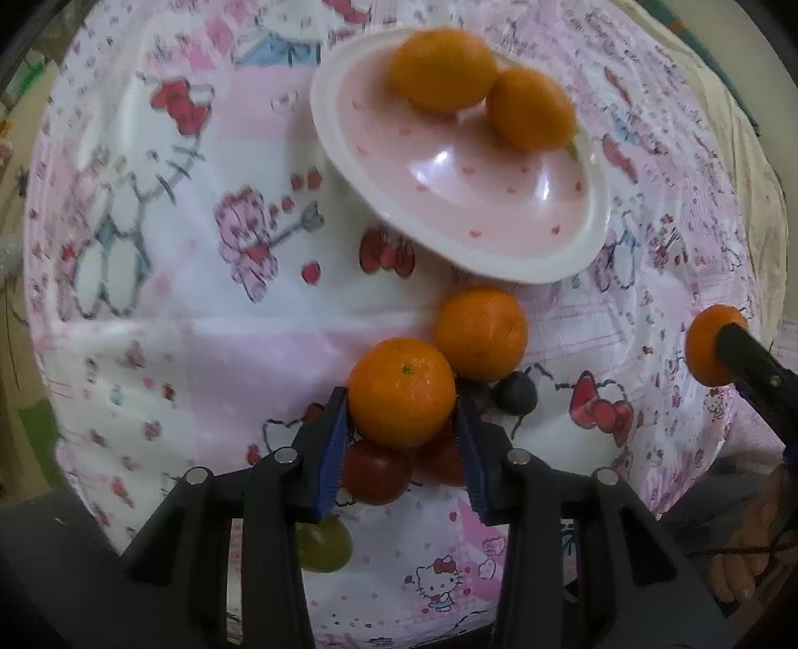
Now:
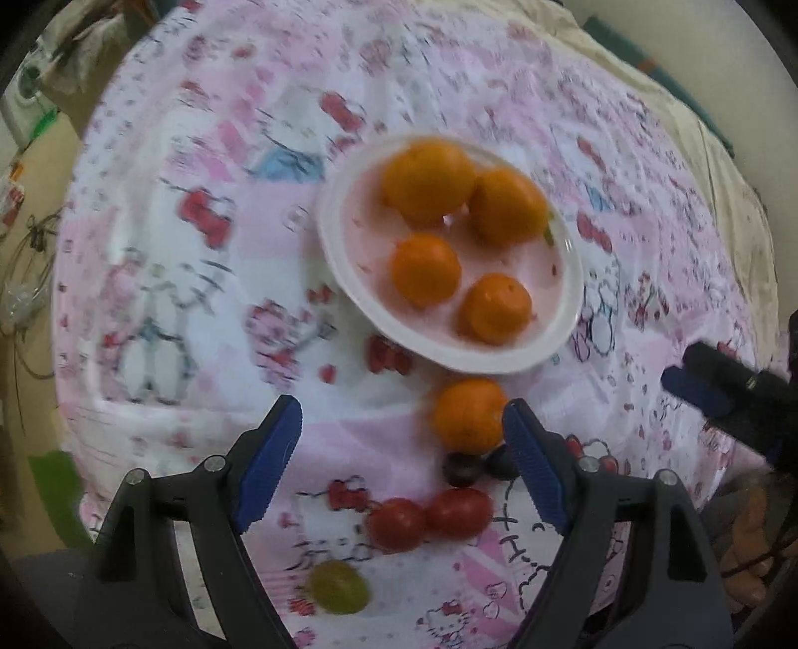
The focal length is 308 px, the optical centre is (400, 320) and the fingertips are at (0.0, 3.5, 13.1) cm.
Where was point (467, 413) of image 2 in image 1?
[477, 329]
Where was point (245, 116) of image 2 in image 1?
[236, 12]
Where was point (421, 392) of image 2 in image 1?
[423, 299]
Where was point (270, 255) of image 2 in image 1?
[251, 140]
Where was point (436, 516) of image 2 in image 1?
[430, 456]
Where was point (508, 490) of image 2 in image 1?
[515, 428]
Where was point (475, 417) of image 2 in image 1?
[486, 335]
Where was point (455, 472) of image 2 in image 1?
[457, 401]
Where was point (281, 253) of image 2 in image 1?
[264, 136]
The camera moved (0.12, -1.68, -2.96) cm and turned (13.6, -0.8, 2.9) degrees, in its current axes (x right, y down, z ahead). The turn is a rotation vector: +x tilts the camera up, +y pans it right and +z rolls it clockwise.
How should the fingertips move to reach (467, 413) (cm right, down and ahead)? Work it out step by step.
Same point in image 1: (477, 329)
Lens distortion: small
Without the rotation = (477, 329) rotated by (-13.6, 0.8, -2.9) degrees = (487, 400)
Parallax in x = 487 - 467 = 20 px
Pixels from centre = 487 - 400 = 87 px
Depth = (focal length * move right - pixels from centre * move ahead) / parallax = (308 * 0.12 - 87 * (-2.96)) / 20 = (36.96 - (-257.52)) / 20 = 294.48 / 20 = 14.7 cm
Right of the camera ~ 3.4 cm
Down from the camera ~ 4.6 cm
Offset = (right, down, depth) - fingertips = (3.4, 4.6, 14.7) - (0.0, 3.5, 13.1) = (3.4, 1.1, 1.6) cm
Would closing now pinch that exact spot? maybe
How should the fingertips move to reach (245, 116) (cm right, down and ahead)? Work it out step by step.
Same point in image 1: (236, 12)
Lens distortion: too large to triangulate
Estimated depth ~ 18.9 cm
Right of the camera ~ -12.9 cm
Down from the camera ~ -16.9 cm
Offset = (right, down, depth) - fingertips = (-12.9, -16.9, 18.9) - (0.0, 3.5, 13.1) = (-12.9, -20.4, 5.8) cm
Would closing now pinch that exact spot? no
